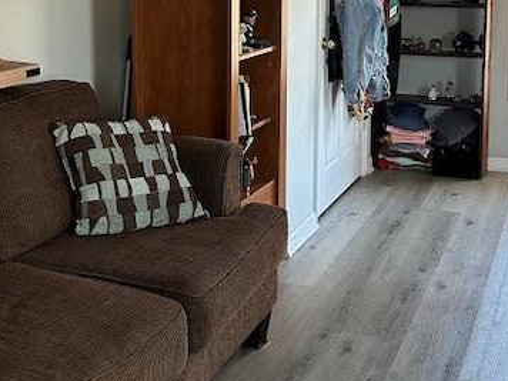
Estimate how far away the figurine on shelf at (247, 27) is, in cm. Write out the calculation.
Opposite edges: (249, 9), (248, 50)
Physical span ≈ 17.6 cm
Span in pixels = √((249 − 248)² + (50 − 9)²) = 41 px
Focal length ≈ 890 px
Depth = focal length × physical span ÷ span in pixels = 890 × 17.6 ÷ 41 = 382.0 cm
